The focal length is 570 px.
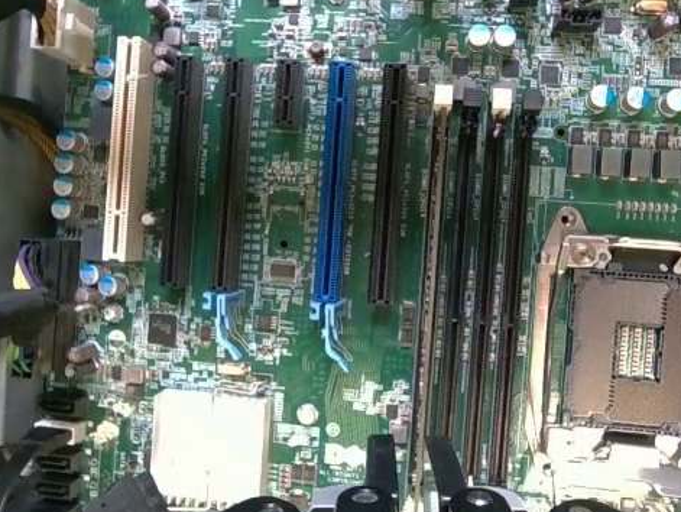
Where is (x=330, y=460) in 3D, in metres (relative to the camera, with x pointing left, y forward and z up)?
(0.004, 0.226, -0.080)

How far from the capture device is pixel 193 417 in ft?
0.731

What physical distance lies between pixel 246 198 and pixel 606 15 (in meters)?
0.155

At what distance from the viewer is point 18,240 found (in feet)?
0.742

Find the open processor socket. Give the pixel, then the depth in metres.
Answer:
(634, 342), 0.208 metres

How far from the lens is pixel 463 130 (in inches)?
8.24

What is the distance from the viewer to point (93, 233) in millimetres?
232

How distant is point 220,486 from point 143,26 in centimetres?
18.5

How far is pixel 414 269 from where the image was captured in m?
0.219

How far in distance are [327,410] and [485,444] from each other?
0.062 metres

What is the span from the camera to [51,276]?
0.221 m

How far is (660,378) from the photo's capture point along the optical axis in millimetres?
206

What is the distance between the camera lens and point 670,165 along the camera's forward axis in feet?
0.647

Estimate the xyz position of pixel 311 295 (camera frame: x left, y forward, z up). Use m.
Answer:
(0.011, 0.225, -0.015)

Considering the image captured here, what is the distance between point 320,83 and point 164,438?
0.151 m

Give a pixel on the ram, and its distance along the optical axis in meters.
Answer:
[425,320], 0.216 meters

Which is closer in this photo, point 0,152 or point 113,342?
point 0,152
